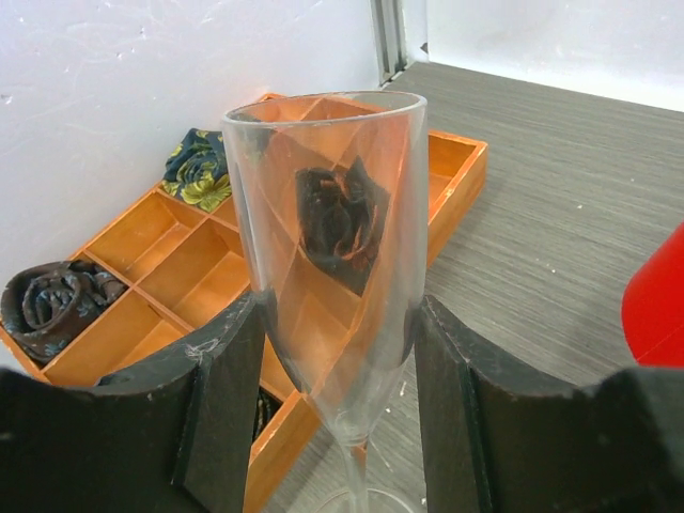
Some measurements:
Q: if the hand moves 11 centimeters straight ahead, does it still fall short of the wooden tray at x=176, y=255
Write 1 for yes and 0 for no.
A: 1
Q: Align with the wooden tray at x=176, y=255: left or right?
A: left
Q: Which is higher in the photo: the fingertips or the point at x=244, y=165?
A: the point at x=244, y=165
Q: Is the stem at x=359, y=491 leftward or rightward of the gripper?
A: right
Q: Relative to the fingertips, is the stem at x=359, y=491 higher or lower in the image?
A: lower
